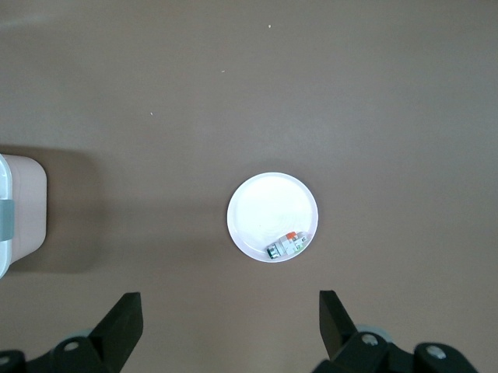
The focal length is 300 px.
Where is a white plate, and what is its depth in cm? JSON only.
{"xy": [272, 205], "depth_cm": 62.1}
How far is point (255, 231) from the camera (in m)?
0.624
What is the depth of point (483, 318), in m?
0.648
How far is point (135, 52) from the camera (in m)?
0.596
